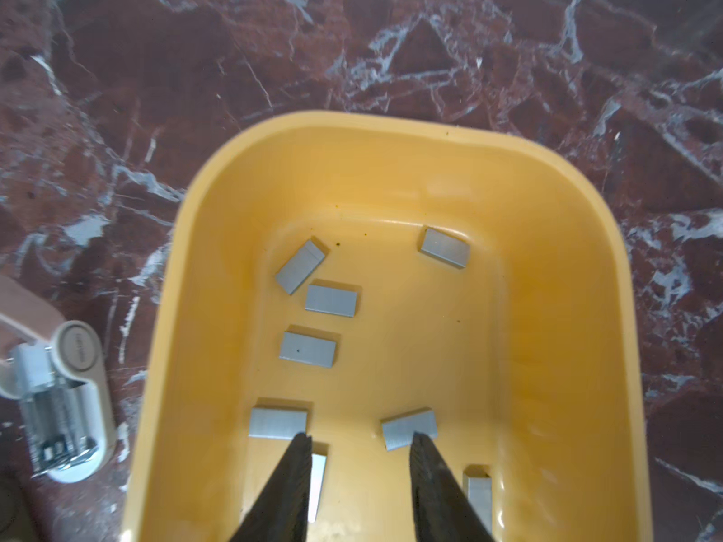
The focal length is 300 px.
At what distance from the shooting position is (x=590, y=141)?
0.20 metres

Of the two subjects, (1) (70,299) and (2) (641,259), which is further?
(2) (641,259)

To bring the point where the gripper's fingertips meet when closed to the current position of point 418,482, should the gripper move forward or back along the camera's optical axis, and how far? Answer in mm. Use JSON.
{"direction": "back", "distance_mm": 17}

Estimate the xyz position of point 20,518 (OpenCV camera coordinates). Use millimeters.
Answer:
(-155, 105, 134)

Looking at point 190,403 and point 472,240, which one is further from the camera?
point 472,240

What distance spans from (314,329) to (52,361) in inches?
4.46

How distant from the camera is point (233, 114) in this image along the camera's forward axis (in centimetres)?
18.1

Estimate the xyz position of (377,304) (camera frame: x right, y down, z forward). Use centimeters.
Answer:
(0.8, 1.7, 16.6)

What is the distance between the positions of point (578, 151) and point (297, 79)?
185mm

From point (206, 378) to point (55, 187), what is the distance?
0.460 feet

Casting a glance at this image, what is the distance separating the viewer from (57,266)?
15.7 centimetres

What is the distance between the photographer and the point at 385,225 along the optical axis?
0.17 m

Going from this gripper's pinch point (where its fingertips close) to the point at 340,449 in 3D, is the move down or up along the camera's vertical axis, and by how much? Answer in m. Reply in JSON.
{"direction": "down", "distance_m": 0.033}

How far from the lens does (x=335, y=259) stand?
16.8 centimetres

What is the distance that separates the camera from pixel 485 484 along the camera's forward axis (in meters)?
0.15

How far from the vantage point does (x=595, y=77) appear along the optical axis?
0.21 m

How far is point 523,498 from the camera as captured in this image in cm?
15.2

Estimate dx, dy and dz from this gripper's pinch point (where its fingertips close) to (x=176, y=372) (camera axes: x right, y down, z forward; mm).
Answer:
(-59, -20, 6)

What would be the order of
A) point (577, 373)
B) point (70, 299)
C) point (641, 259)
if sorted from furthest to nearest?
point (641, 259) > point (70, 299) > point (577, 373)

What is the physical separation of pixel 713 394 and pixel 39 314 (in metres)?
0.35

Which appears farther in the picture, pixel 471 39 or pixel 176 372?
pixel 471 39

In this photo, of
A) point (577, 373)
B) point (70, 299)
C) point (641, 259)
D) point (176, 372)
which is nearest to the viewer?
point (176, 372)

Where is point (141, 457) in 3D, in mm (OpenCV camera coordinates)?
(-66, 52, 90)

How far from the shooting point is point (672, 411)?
0.584 ft

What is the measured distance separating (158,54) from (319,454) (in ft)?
0.76

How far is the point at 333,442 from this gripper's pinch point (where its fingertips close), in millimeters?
68

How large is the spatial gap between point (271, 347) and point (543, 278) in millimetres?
138
